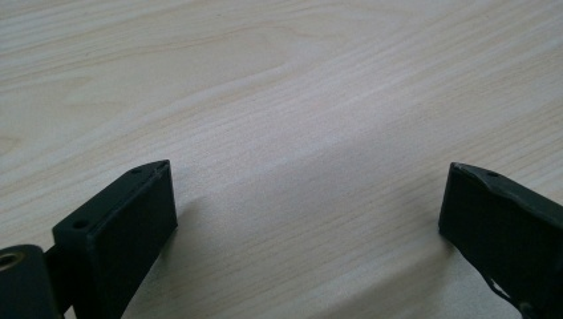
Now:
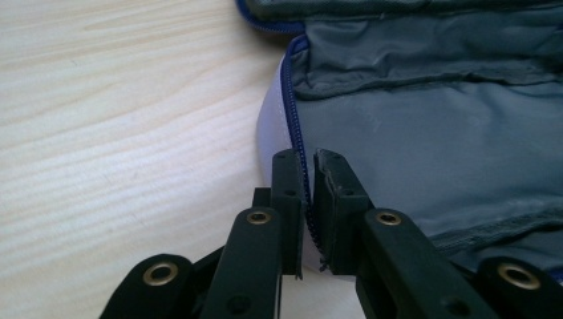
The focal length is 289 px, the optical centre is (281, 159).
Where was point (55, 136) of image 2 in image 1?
out of view
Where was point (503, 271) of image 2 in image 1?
on the gripper
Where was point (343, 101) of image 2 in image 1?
out of view
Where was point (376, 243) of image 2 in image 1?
on the gripper
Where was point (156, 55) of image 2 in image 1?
out of view
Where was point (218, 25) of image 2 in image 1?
out of view
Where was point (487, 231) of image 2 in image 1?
out of view
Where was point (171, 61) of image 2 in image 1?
out of view
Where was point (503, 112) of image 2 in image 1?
out of view
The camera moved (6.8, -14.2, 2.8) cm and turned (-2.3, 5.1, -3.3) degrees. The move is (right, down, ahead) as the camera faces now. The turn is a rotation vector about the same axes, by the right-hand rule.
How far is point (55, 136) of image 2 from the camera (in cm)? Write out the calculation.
Match in image 1: out of view, so can't triangulate
Depth by eye ≈ 14.5 cm
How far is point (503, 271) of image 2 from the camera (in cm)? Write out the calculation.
Match in image 1: it moves with the camera, so can't triangulate
Depth by eye ≈ 5.8 cm
